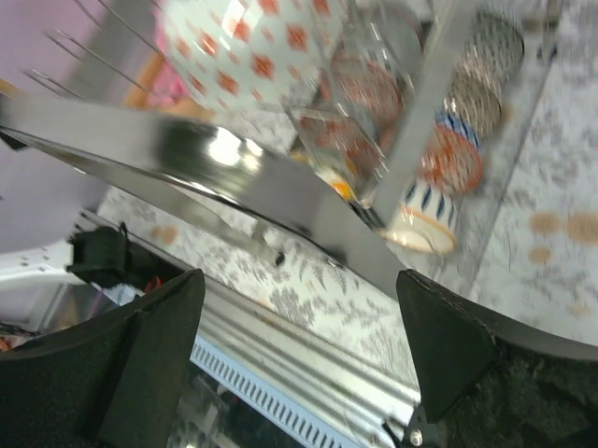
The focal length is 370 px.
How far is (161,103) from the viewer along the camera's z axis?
32.04 inches

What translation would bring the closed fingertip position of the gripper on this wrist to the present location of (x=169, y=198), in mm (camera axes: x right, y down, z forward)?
(-113, -44, 164)

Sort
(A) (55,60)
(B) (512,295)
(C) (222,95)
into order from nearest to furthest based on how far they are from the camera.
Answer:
(C) (222,95) → (B) (512,295) → (A) (55,60)

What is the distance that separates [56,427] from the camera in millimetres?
63

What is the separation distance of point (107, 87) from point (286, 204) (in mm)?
876

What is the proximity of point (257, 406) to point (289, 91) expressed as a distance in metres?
0.455

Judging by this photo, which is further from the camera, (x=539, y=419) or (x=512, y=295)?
(x=512, y=295)

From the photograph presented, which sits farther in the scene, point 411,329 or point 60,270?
point 60,270

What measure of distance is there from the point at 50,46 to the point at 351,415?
845 mm

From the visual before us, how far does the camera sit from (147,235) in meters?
0.722

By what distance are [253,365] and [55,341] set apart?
49.2 centimetres

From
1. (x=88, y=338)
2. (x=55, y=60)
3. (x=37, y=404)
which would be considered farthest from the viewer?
(x=55, y=60)

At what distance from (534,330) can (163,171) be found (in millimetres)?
105

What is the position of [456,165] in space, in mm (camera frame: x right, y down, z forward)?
(170, -69, 402)

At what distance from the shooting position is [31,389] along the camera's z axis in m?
0.054

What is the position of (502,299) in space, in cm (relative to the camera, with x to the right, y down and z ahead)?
(23.1, 8.2, 42.0)

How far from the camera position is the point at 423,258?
473 millimetres

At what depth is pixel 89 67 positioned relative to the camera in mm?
769

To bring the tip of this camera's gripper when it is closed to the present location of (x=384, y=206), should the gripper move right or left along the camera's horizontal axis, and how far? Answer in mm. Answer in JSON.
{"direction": "right", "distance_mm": 30}

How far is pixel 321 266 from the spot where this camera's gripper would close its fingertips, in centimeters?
38.8

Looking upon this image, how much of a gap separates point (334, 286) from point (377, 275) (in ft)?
1.174

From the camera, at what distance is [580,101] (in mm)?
444

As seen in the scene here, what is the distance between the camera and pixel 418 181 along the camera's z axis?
37.1 centimetres

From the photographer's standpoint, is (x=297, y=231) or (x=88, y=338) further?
(x=297, y=231)

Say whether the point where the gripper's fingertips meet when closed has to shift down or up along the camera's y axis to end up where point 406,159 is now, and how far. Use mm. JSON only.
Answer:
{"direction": "up", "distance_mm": 44}

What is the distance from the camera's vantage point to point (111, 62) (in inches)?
31.50

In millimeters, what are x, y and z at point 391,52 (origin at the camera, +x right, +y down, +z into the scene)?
(108, -211, 436)
